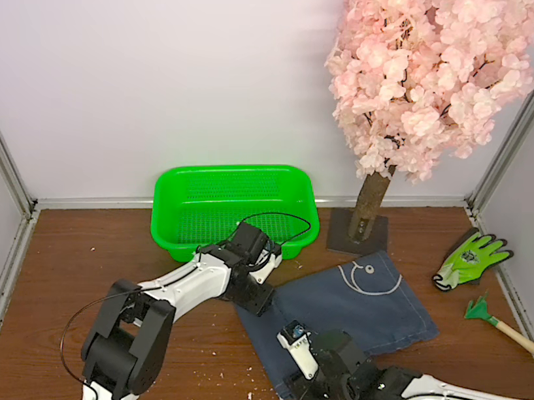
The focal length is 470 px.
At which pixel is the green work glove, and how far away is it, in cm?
(474, 256), 109.7 cm
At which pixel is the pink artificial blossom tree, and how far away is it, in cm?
(434, 18), 66.9 cm
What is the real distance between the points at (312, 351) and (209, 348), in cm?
32.9
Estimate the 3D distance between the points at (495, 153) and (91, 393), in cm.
105.0
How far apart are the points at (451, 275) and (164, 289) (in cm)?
72.9
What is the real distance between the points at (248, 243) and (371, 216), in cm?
38.2
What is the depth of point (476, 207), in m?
1.24
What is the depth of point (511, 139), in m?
1.08
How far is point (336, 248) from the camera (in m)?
1.14
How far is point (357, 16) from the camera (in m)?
0.75
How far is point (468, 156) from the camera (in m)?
0.78
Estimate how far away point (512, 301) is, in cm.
109.0
